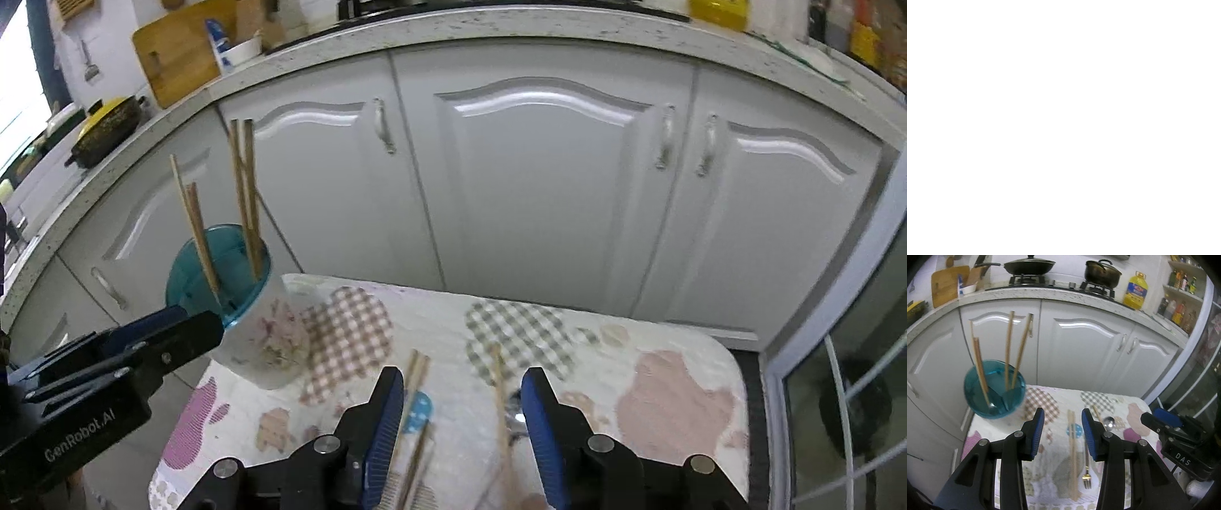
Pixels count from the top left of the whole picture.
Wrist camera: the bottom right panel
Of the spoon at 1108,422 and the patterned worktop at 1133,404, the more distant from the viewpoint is the patterned worktop.
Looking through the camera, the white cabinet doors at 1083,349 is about 59 cm away.
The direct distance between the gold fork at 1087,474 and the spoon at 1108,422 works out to 15 cm.
